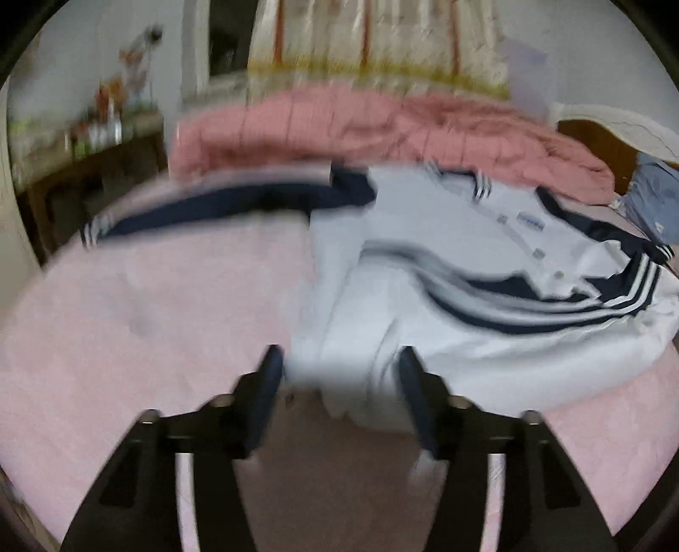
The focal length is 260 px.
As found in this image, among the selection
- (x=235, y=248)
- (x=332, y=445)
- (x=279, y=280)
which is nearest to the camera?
(x=332, y=445)

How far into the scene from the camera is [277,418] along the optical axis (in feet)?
0.43

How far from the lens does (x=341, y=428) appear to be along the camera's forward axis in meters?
0.13

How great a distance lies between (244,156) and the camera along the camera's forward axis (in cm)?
59.2

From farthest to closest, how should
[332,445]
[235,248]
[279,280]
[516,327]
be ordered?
[235,248] → [279,280] → [516,327] → [332,445]

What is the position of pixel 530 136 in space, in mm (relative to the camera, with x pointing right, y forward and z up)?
(689, 626, 525)

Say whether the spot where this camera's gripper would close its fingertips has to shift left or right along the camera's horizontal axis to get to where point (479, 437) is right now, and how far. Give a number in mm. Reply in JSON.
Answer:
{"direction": "right", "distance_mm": 41}

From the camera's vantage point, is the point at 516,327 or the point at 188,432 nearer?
the point at 188,432

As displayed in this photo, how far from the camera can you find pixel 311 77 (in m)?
0.89

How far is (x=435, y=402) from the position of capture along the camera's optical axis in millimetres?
77

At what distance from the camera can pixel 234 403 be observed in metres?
0.07

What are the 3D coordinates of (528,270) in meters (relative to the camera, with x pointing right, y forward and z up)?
(0.224, 0.246, 0.016)

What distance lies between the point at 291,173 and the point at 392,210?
300mm

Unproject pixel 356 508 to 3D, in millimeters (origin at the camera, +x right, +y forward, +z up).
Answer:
(9, 91, -108)

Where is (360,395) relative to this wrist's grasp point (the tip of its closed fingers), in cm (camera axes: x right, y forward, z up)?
(1.3, 0.3, -2.7)

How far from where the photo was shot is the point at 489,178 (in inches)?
24.05

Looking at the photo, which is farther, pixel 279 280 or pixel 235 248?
pixel 235 248

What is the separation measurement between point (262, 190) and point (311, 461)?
1.302ft

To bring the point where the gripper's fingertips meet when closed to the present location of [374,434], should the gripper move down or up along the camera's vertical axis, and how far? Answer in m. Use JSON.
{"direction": "down", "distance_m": 0.048}

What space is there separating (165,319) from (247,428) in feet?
0.58

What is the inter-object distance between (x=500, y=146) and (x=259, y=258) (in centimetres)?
75.8

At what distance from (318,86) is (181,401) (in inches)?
36.57

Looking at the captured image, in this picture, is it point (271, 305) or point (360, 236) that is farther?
point (360, 236)

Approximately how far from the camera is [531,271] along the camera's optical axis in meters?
0.24

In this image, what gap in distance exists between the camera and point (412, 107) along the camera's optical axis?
2.477 feet

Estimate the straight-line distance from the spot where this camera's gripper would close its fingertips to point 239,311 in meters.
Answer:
0.11

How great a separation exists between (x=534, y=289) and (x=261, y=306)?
268mm
